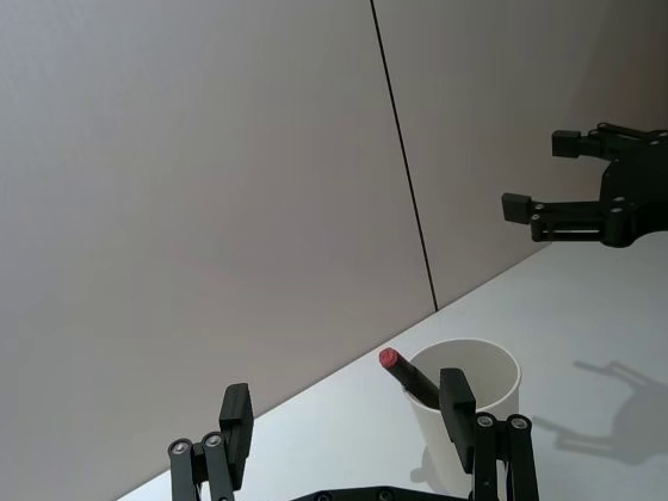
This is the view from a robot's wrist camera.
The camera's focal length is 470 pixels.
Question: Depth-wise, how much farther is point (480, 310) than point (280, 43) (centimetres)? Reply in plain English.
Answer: My estimate is 16.1 cm.

